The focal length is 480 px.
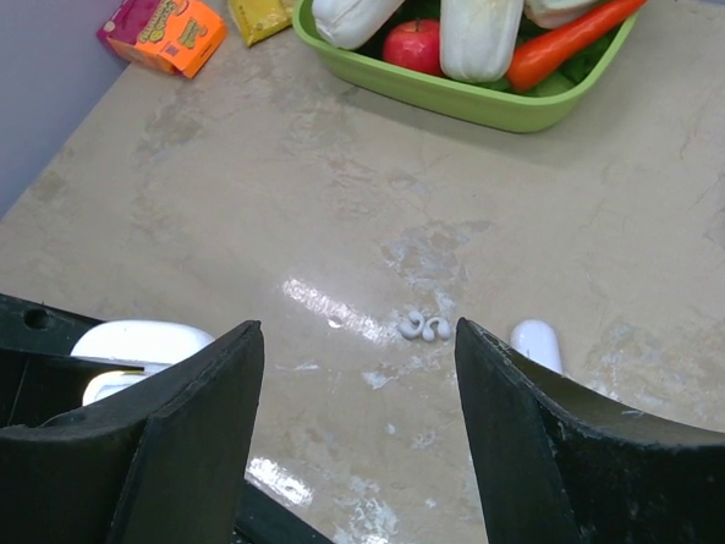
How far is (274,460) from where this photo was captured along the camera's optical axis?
0.451m

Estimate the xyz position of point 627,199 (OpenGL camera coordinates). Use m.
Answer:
(0.266, 0.072, -0.479)

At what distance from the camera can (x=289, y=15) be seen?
646 millimetres

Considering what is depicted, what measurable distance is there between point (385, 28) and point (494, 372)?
1.720 ft

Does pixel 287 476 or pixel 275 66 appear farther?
pixel 275 66

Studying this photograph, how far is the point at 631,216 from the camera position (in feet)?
1.549

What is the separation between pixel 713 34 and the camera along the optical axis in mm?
531

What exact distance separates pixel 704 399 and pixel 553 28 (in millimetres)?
377

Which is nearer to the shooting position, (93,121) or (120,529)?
(120,529)

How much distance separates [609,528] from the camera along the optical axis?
0.060 metres

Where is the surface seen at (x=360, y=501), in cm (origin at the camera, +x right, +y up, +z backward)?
(-0.2, -20.4, -42.4)

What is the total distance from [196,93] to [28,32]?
0.217 m

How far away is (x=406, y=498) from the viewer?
0.418 meters

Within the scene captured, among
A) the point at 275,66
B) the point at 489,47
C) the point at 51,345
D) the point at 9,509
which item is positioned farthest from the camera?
the point at 275,66

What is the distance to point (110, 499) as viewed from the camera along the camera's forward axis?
0.197 ft

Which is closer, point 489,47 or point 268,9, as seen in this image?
point 489,47

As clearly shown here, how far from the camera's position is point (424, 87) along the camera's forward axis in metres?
0.504

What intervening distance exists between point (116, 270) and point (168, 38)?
1.055 ft

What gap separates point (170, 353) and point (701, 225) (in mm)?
496

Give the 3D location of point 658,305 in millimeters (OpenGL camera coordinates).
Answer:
(271, -30, -437)

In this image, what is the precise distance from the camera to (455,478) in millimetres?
416

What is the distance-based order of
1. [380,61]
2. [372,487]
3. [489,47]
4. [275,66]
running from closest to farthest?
1. [372,487]
2. [489,47]
3. [380,61]
4. [275,66]

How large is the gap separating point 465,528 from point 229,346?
36.5 cm
